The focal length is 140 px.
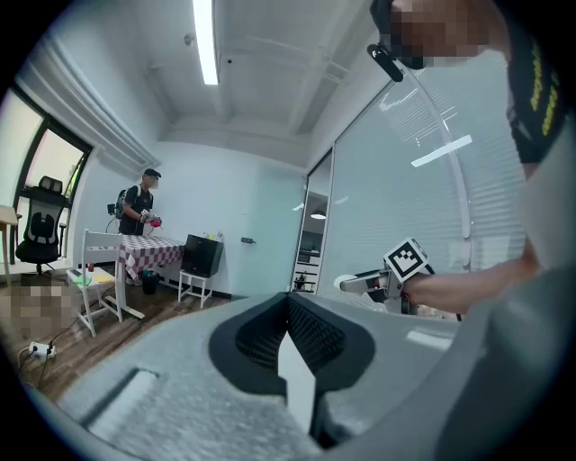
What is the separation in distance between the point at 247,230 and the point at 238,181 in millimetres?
843

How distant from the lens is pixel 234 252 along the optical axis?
2.029 m

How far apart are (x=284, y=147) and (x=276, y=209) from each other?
53.18 inches

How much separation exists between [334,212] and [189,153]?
265.6 centimetres

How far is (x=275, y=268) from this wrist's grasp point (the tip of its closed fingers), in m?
2.118

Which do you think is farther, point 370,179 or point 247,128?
point 247,128

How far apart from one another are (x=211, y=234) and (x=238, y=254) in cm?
53.6

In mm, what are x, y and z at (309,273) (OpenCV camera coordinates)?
(380, 779, 2248)

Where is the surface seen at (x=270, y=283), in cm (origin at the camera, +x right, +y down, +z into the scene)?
(-26.7, 89.3, 209.3)

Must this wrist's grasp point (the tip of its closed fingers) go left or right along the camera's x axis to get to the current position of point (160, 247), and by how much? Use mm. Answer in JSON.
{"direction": "left", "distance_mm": 1357}

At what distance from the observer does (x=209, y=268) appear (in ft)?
5.203

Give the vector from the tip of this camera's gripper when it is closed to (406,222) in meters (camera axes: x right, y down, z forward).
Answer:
(0.585, -0.079, 0.439)

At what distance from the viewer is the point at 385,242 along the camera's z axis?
65.8 cm

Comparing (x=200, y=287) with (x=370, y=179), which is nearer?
(x=370, y=179)

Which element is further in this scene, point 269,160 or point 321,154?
point 269,160

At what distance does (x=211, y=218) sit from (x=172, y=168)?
126.0cm

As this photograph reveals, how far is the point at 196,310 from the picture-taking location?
1.403 meters

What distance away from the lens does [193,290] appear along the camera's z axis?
73.00 inches

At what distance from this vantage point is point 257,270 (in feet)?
6.803

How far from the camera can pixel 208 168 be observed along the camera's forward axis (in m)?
2.045

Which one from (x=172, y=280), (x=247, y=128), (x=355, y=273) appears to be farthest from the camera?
(x=247, y=128)

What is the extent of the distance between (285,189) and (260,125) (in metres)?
1.581

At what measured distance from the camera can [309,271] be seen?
2.323 metres

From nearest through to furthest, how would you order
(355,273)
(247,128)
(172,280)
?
(355,273)
(172,280)
(247,128)

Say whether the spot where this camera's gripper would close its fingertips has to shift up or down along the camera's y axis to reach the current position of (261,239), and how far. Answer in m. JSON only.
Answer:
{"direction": "down", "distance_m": 0.138}

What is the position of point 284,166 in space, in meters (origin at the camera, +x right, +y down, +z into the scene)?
(-0.039, -1.122, 2.337)

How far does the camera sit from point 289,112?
2232mm
